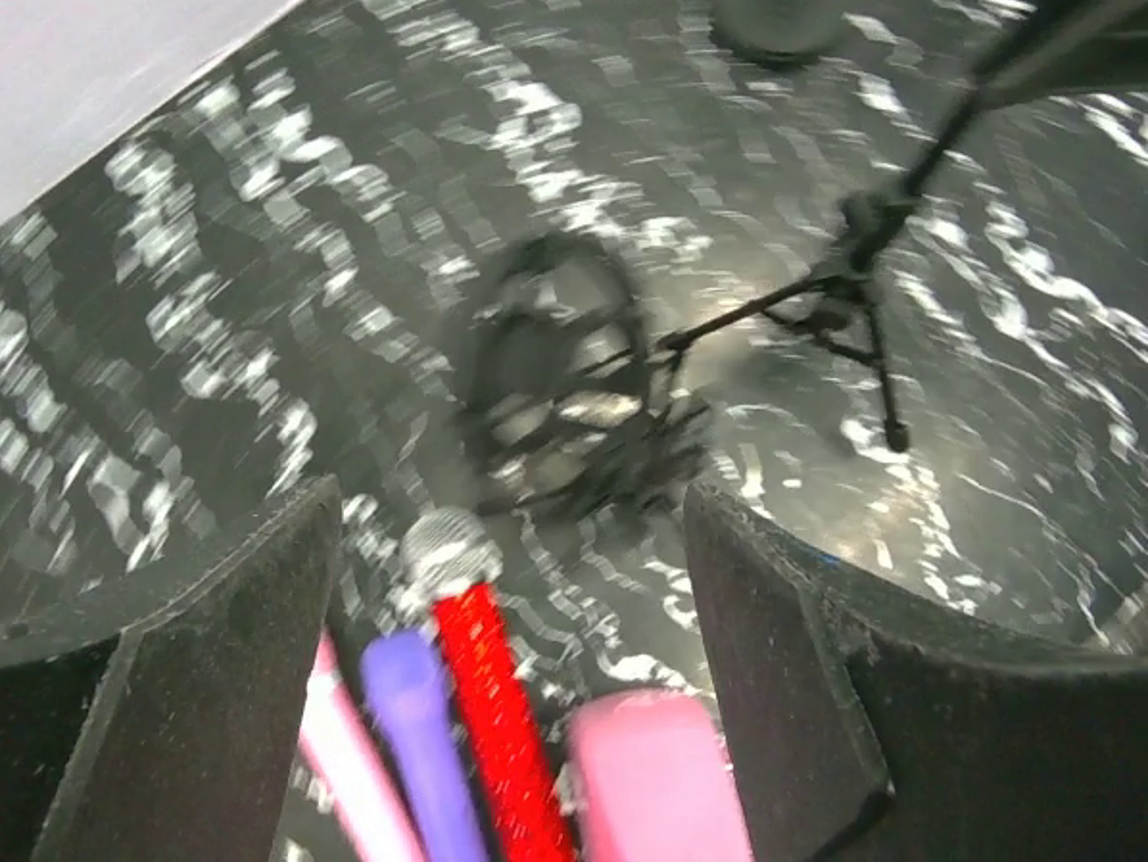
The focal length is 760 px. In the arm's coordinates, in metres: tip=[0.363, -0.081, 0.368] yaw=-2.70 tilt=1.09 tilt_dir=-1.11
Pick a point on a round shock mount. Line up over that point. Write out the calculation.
Round shock mount: pixel (563, 373)
Going straight down, the gripper lands at: (533, 548)
Error right in the image ≈ 0.020 m
Error up in the image ≈ 0.118 m
Image right, in the arm's axes = (cos(yaw), sin(yaw)) = (cos(-2.70), sin(-2.70)) = (-0.904, -0.427)
Image up, in the arm's axes = (-sin(yaw), cos(yaw)) = (0.427, -0.904)
Move = error right × image right + error up × image up = 0.020 × (-0.904, -0.427) + 0.118 × (0.427, -0.904) = (0.032, -0.115) m
Goal = tip + move = (0.363, -0.081) + (0.032, -0.115) = (0.395, -0.196) m
Distance to move = √(0.032² + (-0.115)²) = 0.119 m
Lined up already (within 0.02 m)? 0.119 ≥ 0.02, so no
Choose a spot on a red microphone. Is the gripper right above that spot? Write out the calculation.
Red microphone: pixel (486, 692)
Going straight down, the gripper lands at: (533, 548)
Error right in the image ≈ -0.027 m
Error up in the image ≈ -0.085 m
Image right, in the arm's axes = (cos(yaw), sin(yaw)) = (cos(-2.70), sin(-2.70)) = (-0.904, -0.427)
Image up, in the arm's axes = (-sin(yaw), cos(yaw)) = (0.427, -0.904)
Move = error right × image right + error up × image up = -0.027 × (-0.904, -0.427) + (-0.085) × (0.427, -0.904) = (-0.012, 0.088) m
Goal = tip + move = (0.363, -0.081) + (-0.012, 0.088) = (0.351, 0.007) m
Distance to move = √((-0.012)² + 0.088²) = 0.089 m
Lined up (within 0.02 m)? 0.089 ≥ 0.02, so no
